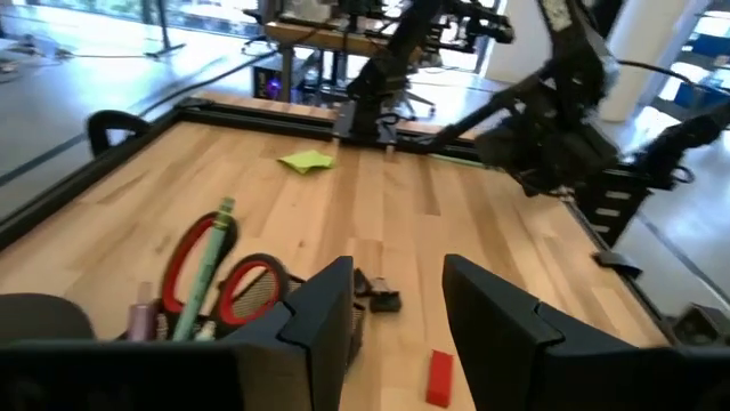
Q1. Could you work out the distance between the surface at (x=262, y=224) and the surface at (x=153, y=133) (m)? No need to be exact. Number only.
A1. 0.31

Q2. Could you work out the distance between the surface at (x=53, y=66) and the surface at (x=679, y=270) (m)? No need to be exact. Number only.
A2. 5.05

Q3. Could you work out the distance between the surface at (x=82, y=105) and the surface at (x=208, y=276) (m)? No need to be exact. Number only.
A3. 3.29

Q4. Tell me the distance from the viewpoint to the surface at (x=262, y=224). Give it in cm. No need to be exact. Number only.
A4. 48

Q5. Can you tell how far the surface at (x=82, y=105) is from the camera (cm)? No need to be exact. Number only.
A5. 270

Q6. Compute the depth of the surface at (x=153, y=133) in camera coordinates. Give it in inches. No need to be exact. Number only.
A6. 25

